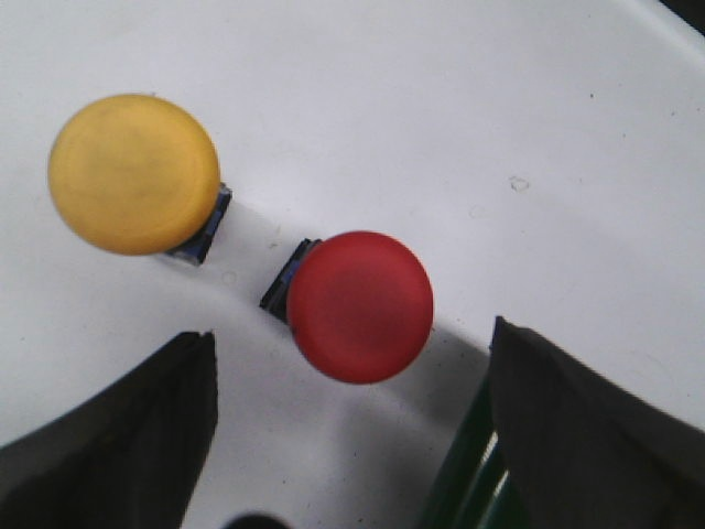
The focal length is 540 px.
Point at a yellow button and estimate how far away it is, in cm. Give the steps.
Pixel: (136, 173)
Edges: (134, 95), (134, 254)
Span in pixels = 254 - 95 = 159 px
Physical span ~ 3.8 cm
Distance = focal length * physical span / span in pixels = 540 * 3.8 / 159 = 12.9 cm
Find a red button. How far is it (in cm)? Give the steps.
Pixel: (360, 297)
Edges: (360, 231), (360, 382)
Span in pixels = 382 - 231 = 151 px
Physical span ~ 3.8 cm
Distance = focal length * physical span / span in pixels = 540 * 3.8 / 151 = 13.6 cm
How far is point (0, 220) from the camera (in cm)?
18.8
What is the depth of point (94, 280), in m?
0.193
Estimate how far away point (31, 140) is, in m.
0.193
